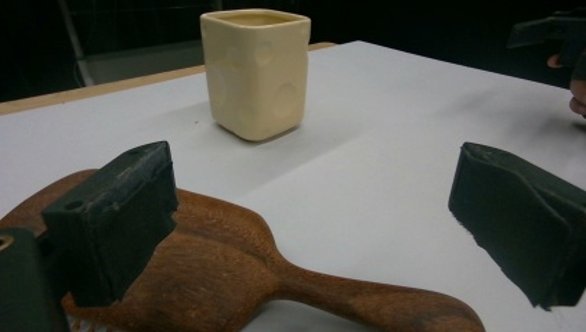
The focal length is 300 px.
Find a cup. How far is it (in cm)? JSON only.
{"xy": [254, 72], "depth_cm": 25.4}
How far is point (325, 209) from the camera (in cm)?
22.8
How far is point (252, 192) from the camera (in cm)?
24.0
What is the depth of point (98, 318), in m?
0.12
